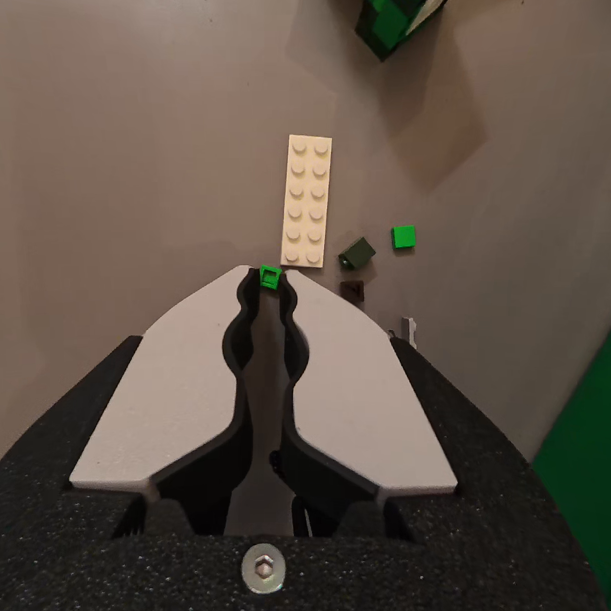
**Question:** Between the spot at (205, 477) and the cream plate at (305, 203), which is further from where the shot was taken? Tell me briefly.
**Answer:** The cream plate at (305, 203).

**Question:** What's the range from the camera to the spot at (322, 501)? Tell me briefly.
**Answer:** Looks like 73 millimetres.

**Question:** I'm wondering how far the cream plate at (305, 203) is from the spot at (322, 501). Tell me briefly.
**Answer:** Approximately 104 millimetres.

